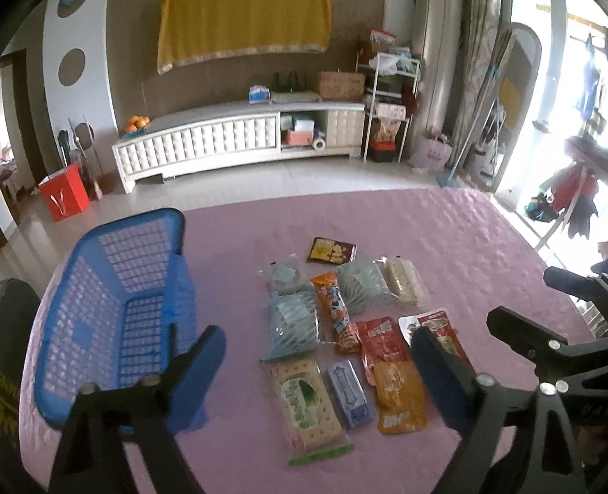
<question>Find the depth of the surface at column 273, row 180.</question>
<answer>Close to 148.8 cm.</answer>
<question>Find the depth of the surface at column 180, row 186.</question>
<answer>Close to 145.2 cm.</answer>
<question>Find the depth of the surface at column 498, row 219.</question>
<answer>Close to 49.9 cm.</answer>
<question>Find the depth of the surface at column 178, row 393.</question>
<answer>Close to 6.5 cm.</answer>
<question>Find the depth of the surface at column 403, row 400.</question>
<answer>Close to 22.4 cm.</answer>
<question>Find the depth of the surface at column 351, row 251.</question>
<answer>Close to 39.5 cm.</answer>
